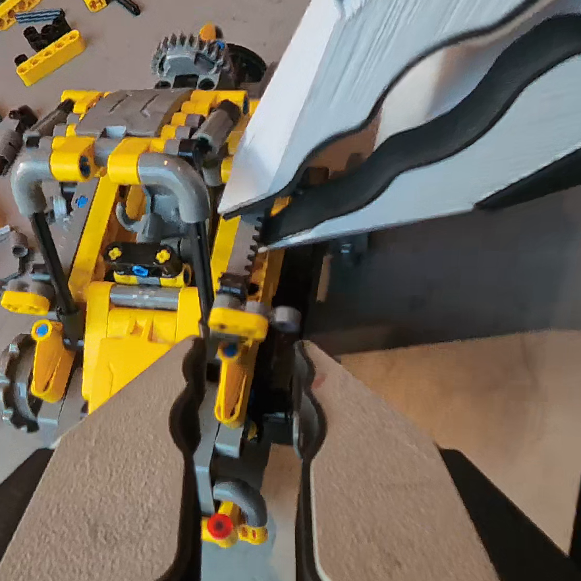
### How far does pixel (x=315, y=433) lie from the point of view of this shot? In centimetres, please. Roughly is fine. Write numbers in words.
Ten centimetres.

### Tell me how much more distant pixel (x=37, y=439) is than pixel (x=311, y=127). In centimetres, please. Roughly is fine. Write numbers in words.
Seven centimetres.

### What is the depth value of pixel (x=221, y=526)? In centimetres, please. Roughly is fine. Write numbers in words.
Fifteen centimetres.

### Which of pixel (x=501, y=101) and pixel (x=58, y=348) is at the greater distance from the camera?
Pixel (x=58, y=348).

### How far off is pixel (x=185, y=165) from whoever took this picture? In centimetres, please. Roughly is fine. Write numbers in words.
Fourteen centimetres.

